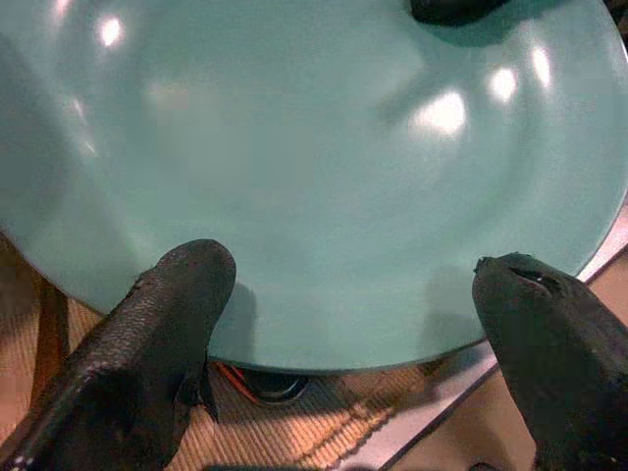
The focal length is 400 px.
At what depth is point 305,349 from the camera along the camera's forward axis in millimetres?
106

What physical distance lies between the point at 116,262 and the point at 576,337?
0.108 metres

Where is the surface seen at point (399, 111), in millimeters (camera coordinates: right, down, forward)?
(29, -45, 144)

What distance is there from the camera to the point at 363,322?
11.1 cm

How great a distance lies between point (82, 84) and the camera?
0.132 meters

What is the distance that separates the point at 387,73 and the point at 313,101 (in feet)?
0.098

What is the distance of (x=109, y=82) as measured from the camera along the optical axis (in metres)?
0.135

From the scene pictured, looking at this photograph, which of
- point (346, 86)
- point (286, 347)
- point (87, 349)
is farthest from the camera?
point (346, 86)

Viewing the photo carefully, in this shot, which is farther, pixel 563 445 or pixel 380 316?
pixel 380 316

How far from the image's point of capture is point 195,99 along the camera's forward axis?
0.465 feet

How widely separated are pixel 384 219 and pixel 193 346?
74 mm

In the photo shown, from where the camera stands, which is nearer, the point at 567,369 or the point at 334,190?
the point at 567,369

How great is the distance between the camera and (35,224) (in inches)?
4.27

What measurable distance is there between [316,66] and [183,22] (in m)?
0.052

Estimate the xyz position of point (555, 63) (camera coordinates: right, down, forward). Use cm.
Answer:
(8.9, -6.5, 14.9)

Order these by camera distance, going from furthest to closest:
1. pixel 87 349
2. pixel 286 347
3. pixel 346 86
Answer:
1. pixel 346 86
2. pixel 286 347
3. pixel 87 349

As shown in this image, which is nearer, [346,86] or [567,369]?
[567,369]

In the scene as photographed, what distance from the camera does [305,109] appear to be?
0.143 m

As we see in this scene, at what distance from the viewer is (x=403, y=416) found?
11.8 cm

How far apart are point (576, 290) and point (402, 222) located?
0.196 ft

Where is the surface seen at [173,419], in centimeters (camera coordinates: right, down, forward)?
(-2.6, 3.2, 7.0)

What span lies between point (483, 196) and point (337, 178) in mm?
49

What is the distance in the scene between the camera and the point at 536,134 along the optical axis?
14.1 centimetres
